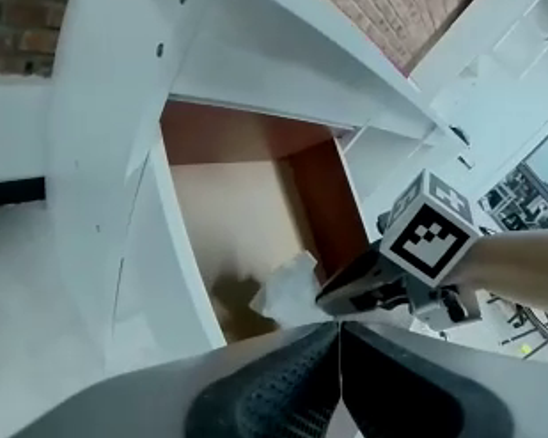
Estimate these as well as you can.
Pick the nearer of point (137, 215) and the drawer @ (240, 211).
point (137, 215)
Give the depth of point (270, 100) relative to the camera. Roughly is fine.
22cm
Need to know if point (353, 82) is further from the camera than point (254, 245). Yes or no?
no
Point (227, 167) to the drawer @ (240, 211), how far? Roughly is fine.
7cm
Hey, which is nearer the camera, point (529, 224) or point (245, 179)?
point (245, 179)
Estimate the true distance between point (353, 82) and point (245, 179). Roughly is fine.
21cm
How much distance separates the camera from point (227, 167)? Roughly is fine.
39cm
